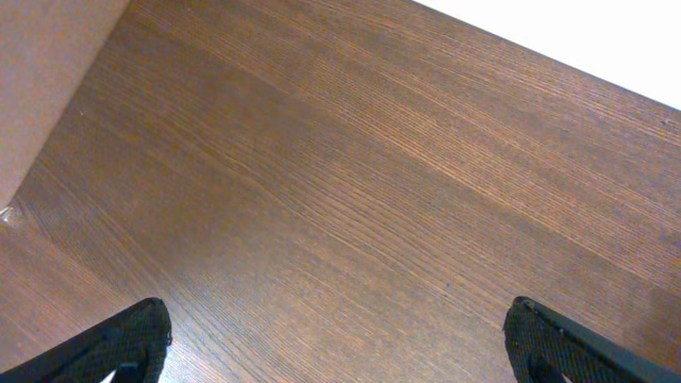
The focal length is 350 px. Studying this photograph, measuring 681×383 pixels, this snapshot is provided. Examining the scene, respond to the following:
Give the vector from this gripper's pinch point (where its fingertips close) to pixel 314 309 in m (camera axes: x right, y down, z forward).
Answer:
(-0.026, 0.080, 0.242)

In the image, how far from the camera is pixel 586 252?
305 mm

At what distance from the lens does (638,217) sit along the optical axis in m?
0.302

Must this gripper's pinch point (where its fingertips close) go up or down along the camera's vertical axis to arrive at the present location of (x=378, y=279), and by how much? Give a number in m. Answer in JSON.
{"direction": "down", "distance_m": 0.050}

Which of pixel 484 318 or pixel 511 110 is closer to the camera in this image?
pixel 484 318

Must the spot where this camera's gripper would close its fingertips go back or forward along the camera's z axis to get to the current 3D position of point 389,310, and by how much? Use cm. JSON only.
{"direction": "forward", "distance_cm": 23.1}

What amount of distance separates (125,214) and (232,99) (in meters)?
0.177

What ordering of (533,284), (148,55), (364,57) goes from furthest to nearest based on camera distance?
(148,55) > (364,57) > (533,284)

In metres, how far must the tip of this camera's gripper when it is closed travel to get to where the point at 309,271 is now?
0.254

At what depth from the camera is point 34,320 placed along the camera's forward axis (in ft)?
1.263

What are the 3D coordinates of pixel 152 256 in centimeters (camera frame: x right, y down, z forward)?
(-20.5, 7.0, 37.2)

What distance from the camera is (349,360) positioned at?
326 millimetres

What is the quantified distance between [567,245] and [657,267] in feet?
0.236

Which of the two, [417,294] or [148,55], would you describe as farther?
[148,55]

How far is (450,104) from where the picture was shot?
0.342m

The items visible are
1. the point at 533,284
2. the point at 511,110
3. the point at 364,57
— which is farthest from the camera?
the point at 364,57

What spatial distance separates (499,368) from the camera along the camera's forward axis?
0.998ft

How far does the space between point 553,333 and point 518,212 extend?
0.271 m

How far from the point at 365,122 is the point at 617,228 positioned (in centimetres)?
24.9

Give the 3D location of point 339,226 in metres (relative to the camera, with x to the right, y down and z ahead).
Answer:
(-0.002, 0.033, 0.344)

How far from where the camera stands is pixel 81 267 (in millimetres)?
385

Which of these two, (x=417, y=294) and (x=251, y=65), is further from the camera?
(x=251, y=65)

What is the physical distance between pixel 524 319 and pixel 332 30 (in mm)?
358

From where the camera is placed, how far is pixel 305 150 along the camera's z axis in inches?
14.18

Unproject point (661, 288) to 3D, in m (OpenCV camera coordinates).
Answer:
(0.273, 0.082, 0.292)

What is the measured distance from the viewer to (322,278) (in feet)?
1.116

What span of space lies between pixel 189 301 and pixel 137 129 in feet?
0.675
